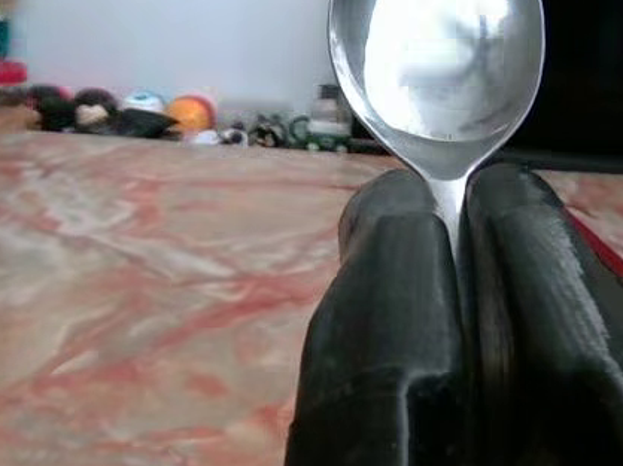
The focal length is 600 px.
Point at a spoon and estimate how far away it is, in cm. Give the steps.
Location: (435, 20)
Edge pixels: (330, 14), (529, 109)
Size in pixels = √((529 - 330)² + (109 - 14)²) = 221 px
True size ≈ 4.1 cm
Distance from the camera = focal length · true size / size in pixels = 600 · 4.1 / 221 = 11.1 cm
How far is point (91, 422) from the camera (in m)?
0.327
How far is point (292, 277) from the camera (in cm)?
51.0
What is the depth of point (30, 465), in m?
0.294
